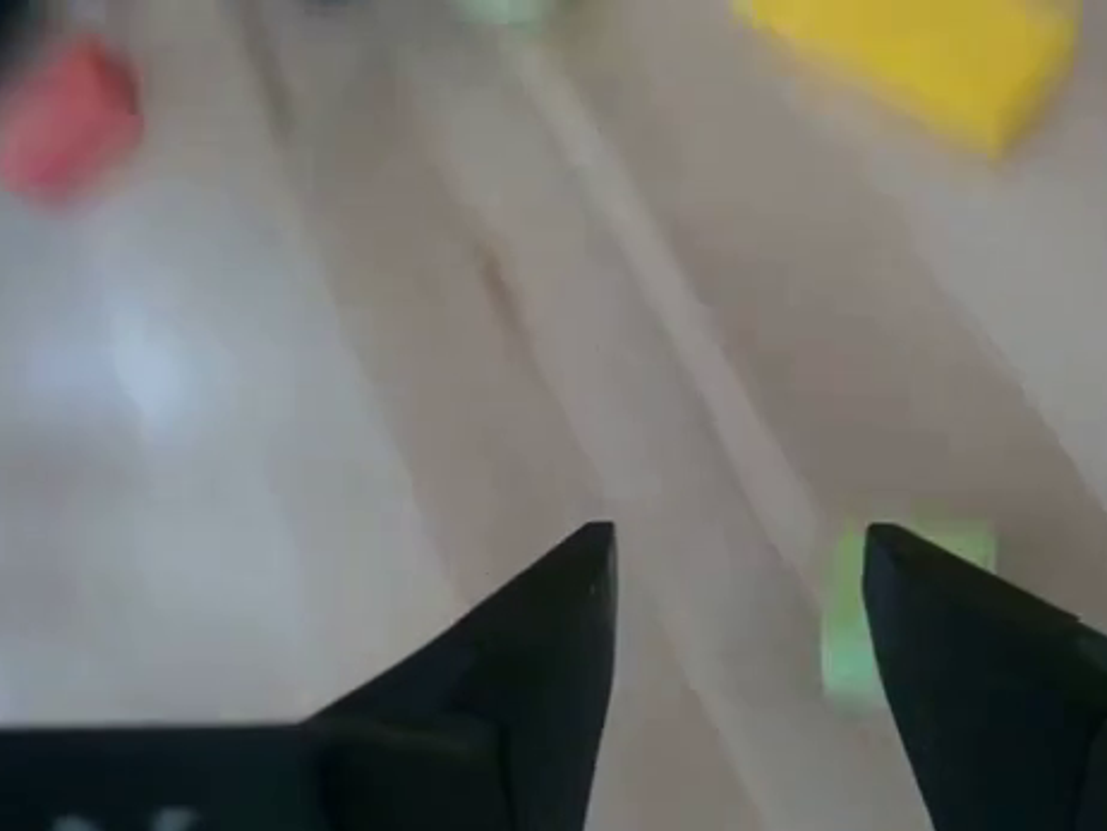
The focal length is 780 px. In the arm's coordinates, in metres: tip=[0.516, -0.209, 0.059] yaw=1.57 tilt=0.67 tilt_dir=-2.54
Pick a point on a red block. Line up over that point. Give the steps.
Red block: at (65, 132)
Going straight down, the gripper lands at: (844, 564)
Offset right in the picture ≈ -0.277 m
Offset up in the picture ≈ 0.158 m
Picture right, in the arm's axes = (cos(yaw), sin(yaw)) = (cos(1.57), sin(1.57)) = (0.001, 1.000)
Picture up, in the arm's axes = (-sin(yaw), cos(yaw)) = (-1.000, 0.001)
Move = offset right × picture right + offset up × picture up = -0.277 × (0.001, 1.000) + 0.158 × (-1.000, 0.001) = (-0.158, -0.277) m
Goal = tip + move = (0.516, -0.209) + (-0.158, -0.277) = (0.358, -0.486) m
Length of the move = √((-0.158)² + (-0.277)²) = 0.319 m
Lined up already (within 0.02 m)? 0.319 ≥ 0.02, so no
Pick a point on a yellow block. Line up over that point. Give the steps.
Yellow block: at (964, 58)
Going straight down, the gripper lands at: (844, 564)
Offset right in the picture ≈ 0.032 m
Offset up in the picture ≈ 0.099 m
Picture right, in the arm's axes = (cos(yaw), sin(yaw)) = (cos(1.57), sin(1.57)) = (0.001, 1.000)
Picture up, in the arm's axes = (-sin(yaw), cos(yaw)) = (-1.000, 0.001)
Move = offset right × picture right + offset up × picture up = 0.032 × (0.001, 1.000) + 0.099 × (-1.000, 0.001) = (-0.099, 0.032) m
Goal = tip + move = (0.516, -0.209) + (-0.099, 0.032) = (0.417, -0.177) m
Length of the move = √((-0.099)² + 0.032²) = 0.104 m
Lined up already (within 0.02 m)? 0.104 ≥ 0.02, so no
